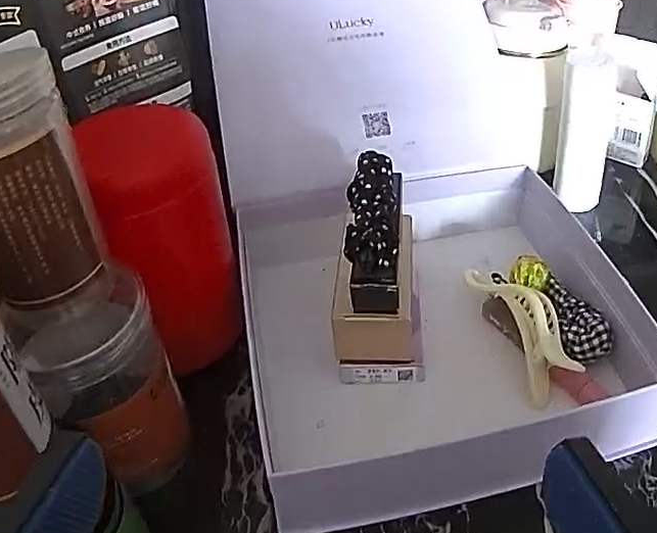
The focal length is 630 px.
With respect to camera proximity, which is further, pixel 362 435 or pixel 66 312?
pixel 362 435

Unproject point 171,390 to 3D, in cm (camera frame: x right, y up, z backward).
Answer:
(-8.3, -6.6, -32.1)

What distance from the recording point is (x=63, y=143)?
0.804 ft

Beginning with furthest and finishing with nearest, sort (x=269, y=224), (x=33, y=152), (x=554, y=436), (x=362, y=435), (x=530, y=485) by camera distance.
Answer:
(x=269, y=224)
(x=362, y=435)
(x=530, y=485)
(x=554, y=436)
(x=33, y=152)

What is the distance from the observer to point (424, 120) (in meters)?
0.455

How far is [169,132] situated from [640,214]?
0.395m

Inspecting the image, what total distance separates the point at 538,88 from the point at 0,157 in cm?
41.5

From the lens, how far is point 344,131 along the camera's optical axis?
451mm

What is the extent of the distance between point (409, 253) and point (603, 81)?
215 mm

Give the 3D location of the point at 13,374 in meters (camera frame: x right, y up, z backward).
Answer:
(-0.119, -0.041, -0.215)

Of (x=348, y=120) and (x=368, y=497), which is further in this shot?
(x=348, y=120)

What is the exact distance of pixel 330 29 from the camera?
1.533ft

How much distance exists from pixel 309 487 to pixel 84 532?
18.8 cm

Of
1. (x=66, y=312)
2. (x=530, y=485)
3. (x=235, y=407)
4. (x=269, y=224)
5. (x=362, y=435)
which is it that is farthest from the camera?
(x=269, y=224)

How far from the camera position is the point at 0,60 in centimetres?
23.5

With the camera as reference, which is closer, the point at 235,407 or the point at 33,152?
the point at 33,152

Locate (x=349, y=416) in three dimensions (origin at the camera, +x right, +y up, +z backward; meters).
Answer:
(0.013, -0.087, -0.358)

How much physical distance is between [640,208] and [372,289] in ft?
1.011

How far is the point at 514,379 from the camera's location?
369mm

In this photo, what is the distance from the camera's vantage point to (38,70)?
0.225 metres

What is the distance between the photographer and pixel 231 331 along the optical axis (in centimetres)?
39.6

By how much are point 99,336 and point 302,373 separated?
0.151 m

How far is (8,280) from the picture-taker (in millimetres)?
255
